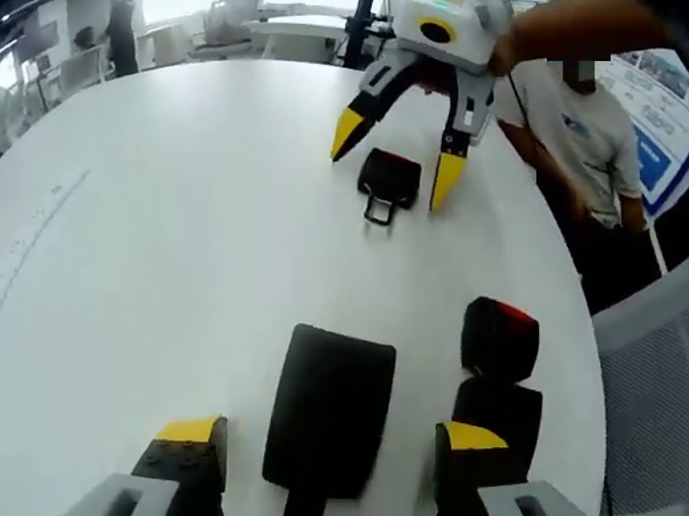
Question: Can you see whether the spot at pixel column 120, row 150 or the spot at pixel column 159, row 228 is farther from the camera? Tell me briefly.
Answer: The spot at pixel column 120, row 150, by depth.

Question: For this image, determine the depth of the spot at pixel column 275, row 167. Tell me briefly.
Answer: Estimated at 23.6 cm.

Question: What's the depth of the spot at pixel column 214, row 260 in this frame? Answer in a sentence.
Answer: I'd estimate 16.8 cm.

